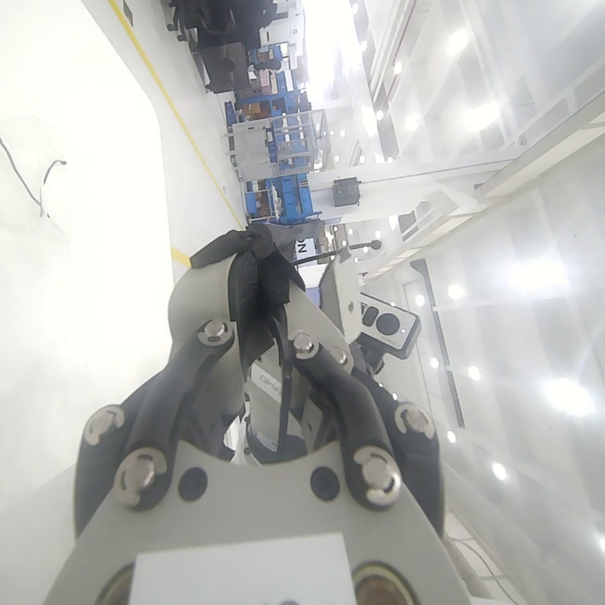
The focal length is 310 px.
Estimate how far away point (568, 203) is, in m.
4.28
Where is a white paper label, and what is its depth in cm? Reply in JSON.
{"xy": [294, 584], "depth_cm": 4.8}
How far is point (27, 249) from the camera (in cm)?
29.4
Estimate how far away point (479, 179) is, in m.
5.60
